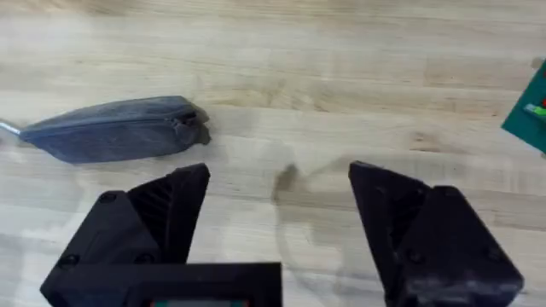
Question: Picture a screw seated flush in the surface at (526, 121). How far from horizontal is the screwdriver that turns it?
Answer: 87 deg

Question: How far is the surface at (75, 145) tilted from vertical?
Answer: 27 deg

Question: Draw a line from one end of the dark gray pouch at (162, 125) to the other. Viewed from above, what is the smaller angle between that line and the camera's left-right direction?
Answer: 10 deg

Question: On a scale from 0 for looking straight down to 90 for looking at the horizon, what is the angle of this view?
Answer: 9 deg

